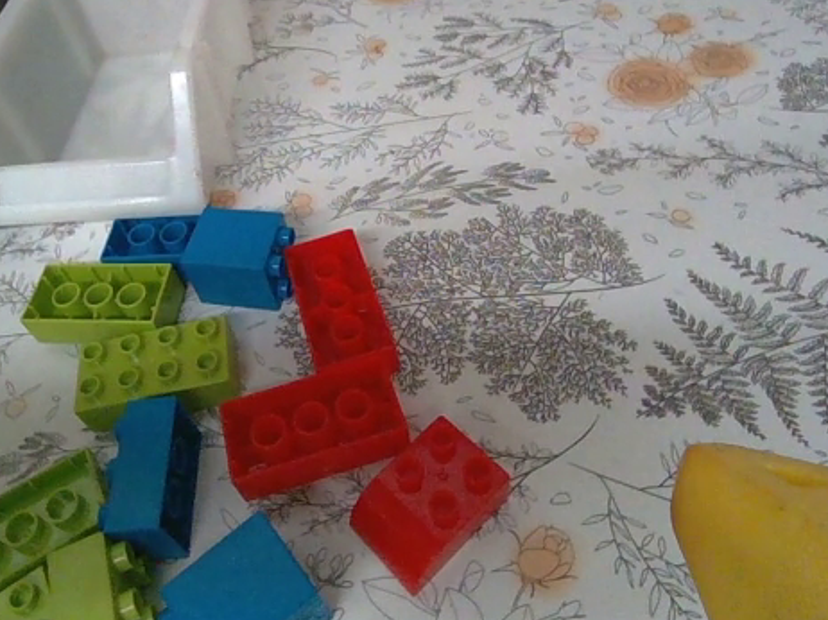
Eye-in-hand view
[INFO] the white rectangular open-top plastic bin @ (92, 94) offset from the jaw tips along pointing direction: 36.9 cm
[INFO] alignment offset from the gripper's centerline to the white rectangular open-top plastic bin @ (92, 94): 14.3 cm left, then 4.4 cm down
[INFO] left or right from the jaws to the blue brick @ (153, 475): Left
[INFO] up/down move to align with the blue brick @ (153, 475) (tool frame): 10.7 cm down
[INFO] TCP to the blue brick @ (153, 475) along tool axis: 10.9 cm
